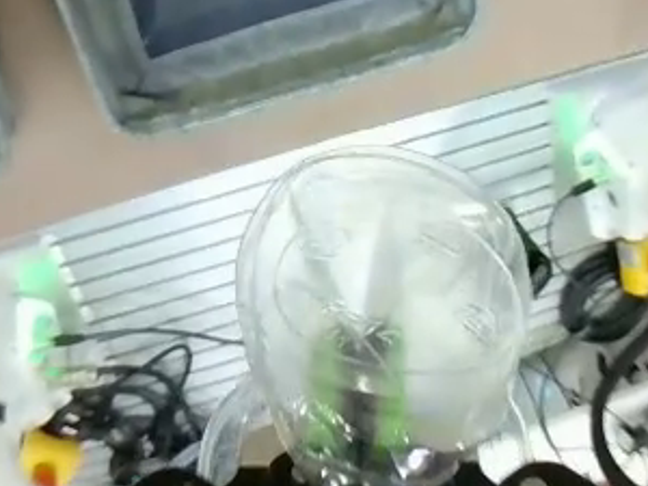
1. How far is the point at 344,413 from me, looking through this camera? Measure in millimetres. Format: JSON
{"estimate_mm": 116}
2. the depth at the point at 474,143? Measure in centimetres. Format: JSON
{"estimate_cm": 87.0}
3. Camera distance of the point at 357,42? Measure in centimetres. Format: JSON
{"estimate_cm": 59.9}
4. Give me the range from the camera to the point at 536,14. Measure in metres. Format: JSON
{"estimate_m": 0.644}
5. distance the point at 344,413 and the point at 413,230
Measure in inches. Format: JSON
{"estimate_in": 1.3}
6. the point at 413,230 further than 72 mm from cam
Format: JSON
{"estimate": true}
